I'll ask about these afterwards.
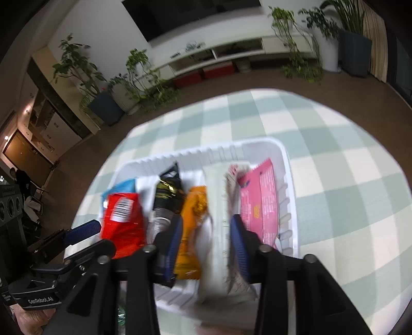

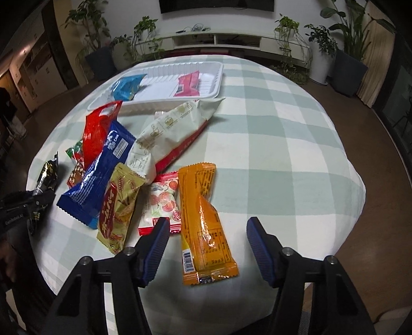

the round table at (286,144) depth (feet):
0.6
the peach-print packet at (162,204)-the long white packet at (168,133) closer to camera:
peach-print packet
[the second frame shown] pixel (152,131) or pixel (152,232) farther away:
pixel (152,131)
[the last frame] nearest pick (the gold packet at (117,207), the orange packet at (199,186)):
gold packet
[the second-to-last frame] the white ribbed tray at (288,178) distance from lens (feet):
0.4
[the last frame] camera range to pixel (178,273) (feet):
0.4
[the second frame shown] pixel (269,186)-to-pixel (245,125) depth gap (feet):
0.2
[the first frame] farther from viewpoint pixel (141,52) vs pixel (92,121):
pixel (92,121)
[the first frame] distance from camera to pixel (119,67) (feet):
4.8
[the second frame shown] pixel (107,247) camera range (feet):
0.4
